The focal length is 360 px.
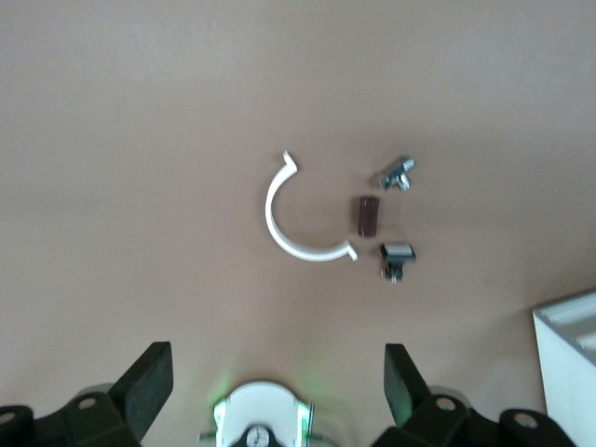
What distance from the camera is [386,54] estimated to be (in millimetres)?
491

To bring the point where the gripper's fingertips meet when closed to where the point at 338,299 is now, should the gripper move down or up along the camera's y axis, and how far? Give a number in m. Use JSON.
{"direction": "down", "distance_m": 0.064}

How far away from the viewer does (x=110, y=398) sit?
11.5cm

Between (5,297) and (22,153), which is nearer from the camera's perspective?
(22,153)

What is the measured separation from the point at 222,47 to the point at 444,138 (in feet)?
1.12

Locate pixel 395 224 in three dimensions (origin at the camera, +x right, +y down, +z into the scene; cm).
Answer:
(15.2, -0.4, 58.4)

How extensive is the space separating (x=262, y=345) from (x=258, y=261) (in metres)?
0.17

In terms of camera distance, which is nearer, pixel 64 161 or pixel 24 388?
pixel 64 161

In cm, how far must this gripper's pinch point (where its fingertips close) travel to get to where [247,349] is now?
53.7

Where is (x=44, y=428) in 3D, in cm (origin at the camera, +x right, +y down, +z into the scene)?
(-7.3, 5.8, 10.3)

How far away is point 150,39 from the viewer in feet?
1.56

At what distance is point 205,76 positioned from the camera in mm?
494

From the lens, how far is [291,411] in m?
0.68

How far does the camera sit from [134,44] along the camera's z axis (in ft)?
1.56

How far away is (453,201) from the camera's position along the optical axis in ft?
1.88

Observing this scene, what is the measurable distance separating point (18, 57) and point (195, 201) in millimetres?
295

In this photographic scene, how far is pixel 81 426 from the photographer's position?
0.317 ft

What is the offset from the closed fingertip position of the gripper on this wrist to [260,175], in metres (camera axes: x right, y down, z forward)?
(-0.051, -0.141, 0.383)

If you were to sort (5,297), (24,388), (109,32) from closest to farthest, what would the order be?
(109,32) < (5,297) < (24,388)

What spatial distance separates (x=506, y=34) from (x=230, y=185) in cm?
43.9

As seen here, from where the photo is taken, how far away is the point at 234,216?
57.0 centimetres

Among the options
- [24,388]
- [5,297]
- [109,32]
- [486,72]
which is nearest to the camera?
[109,32]

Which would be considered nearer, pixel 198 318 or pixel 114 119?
pixel 114 119

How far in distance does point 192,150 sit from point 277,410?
0.48 metres

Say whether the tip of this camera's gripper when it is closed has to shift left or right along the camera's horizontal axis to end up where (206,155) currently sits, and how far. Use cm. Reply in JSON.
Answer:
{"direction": "left", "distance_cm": 13.0}

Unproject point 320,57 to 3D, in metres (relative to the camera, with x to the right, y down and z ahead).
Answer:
(0.027, -0.232, 0.490)

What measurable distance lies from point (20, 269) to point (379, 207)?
1.970 feet
